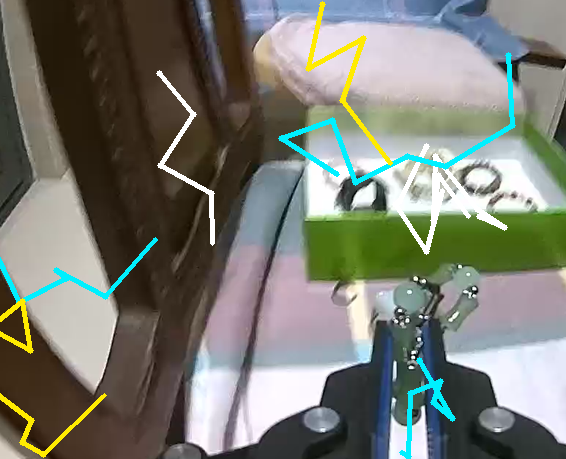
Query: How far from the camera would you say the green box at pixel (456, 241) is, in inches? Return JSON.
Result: {"result_in": 14.0}
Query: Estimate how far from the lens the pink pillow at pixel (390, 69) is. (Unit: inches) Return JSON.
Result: {"result_in": 22.8}
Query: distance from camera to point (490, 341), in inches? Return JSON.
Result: {"result_in": 12.7}
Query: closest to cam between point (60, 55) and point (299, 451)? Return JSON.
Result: {"result": "point (299, 451)"}
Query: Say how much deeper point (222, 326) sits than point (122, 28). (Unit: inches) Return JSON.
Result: {"result_in": 4.0}
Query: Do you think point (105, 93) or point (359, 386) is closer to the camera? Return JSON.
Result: {"result": "point (359, 386)"}
